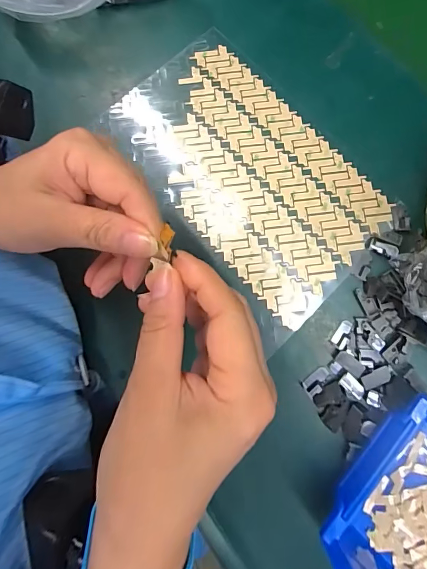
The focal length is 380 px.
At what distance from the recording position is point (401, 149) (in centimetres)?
29.2

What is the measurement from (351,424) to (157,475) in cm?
17.2

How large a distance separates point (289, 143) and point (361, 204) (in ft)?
0.265

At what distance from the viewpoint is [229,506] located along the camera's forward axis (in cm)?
32.0

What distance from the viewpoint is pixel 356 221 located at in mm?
295

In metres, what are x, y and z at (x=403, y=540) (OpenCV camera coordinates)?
(0.131, 0.156, 0.295)

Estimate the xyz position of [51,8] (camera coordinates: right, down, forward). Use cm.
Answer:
(-13.7, -23.5, 28.3)

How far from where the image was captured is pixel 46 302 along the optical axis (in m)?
0.277

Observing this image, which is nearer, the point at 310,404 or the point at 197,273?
the point at 197,273

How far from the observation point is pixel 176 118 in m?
0.318

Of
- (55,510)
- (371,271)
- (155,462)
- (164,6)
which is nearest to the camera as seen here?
(155,462)

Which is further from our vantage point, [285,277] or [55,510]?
[285,277]

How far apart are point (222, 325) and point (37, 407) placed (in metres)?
0.130

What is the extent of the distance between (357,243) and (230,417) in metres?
0.189

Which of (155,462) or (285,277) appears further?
(285,277)

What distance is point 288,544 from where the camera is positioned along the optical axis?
0.321m

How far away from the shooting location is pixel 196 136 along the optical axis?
31.4 cm

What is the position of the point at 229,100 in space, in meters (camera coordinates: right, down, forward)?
(0.015, -0.169, 0.307)

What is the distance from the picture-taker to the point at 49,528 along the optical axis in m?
0.238

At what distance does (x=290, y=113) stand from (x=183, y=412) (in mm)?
247

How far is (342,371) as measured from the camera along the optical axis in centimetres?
29.9

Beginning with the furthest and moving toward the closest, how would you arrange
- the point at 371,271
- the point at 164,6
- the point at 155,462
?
1. the point at 164,6
2. the point at 371,271
3. the point at 155,462

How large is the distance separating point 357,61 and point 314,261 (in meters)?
0.189
